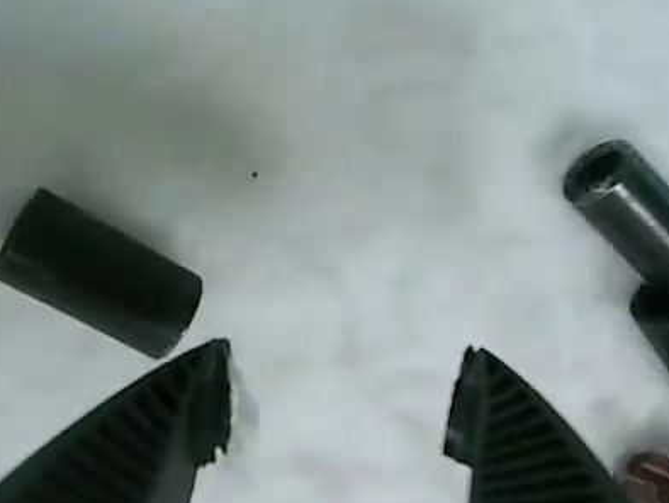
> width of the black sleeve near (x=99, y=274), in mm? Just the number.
17
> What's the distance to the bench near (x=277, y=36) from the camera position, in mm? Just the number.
146
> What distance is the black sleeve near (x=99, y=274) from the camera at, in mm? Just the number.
127
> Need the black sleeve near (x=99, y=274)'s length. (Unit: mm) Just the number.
33
